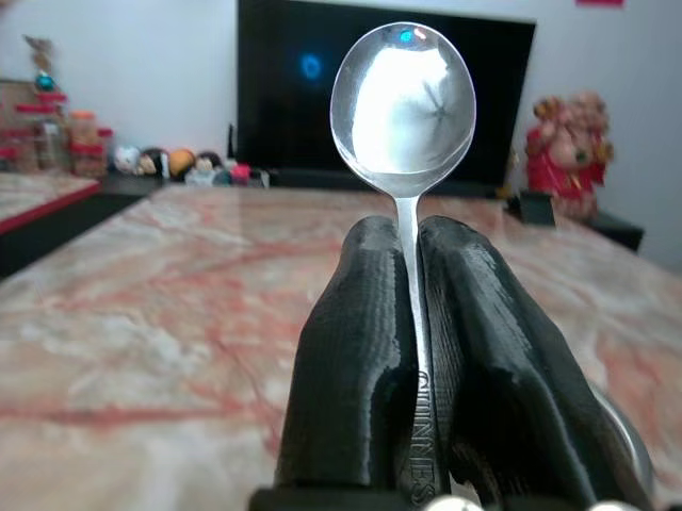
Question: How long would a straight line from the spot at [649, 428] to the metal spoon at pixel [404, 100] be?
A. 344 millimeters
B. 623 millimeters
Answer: A

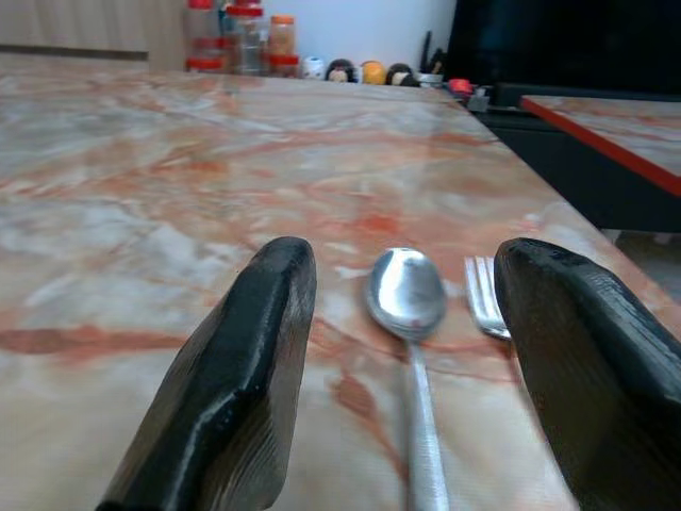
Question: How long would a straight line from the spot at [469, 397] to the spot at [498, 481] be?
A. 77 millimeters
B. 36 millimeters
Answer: B

